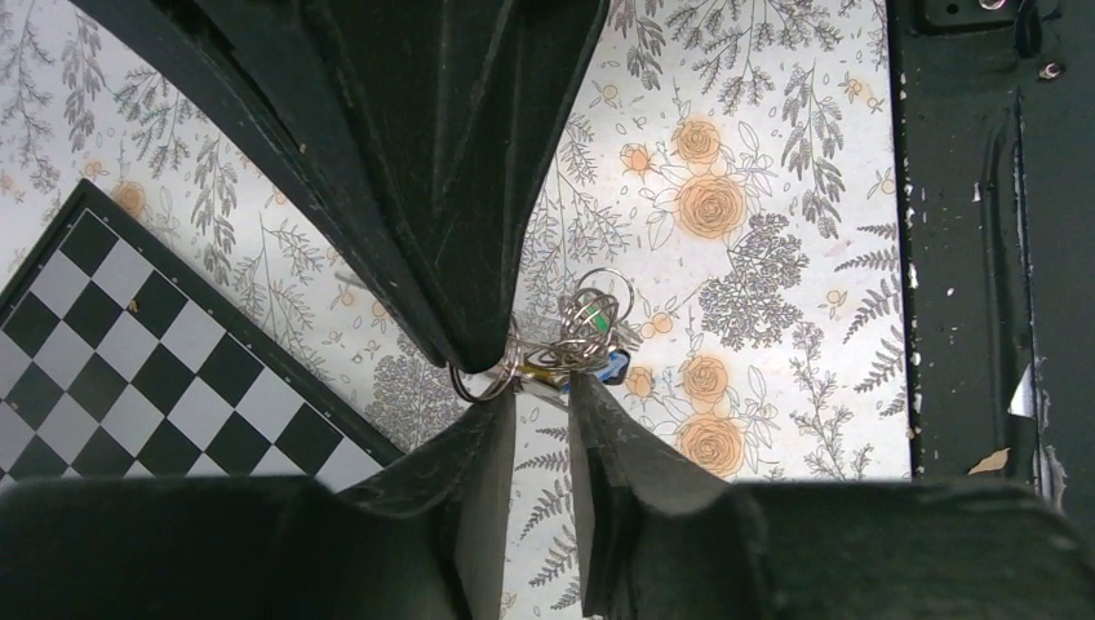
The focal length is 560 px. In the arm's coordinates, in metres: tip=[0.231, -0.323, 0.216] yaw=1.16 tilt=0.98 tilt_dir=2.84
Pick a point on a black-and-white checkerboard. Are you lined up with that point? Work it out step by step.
Black-and-white checkerboard: at (154, 390)
Going straight down, the gripper lands at: (597, 377)
Gap right in the image ≈ -0.295 m
Gap up in the image ≈ -0.011 m
Image right, in the arm's axes = (cos(yaw), sin(yaw)) = (cos(1.16), sin(1.16)) = (0.399, 0.917)
Image up, in the arm's axes = (-sin(yaw), cos(yaw)) = (-0.917, 0.399)
Move = gap right * image right + gap up * image up = -0.295 * (0.399, 0.917) + (-0.011) * (-0.917, 0.399) = (-0.108, -0.275) m
Target = tip + move = (0.231, -0.323) + (-0.108, -0.275) = (0.123, -0.598) m
Length of the move = sqrt((-0.108)^2 + (-0.275)^2) = 0.295 m
Lined up (within 0.02 m)? 0.295 >= 0.02, so no
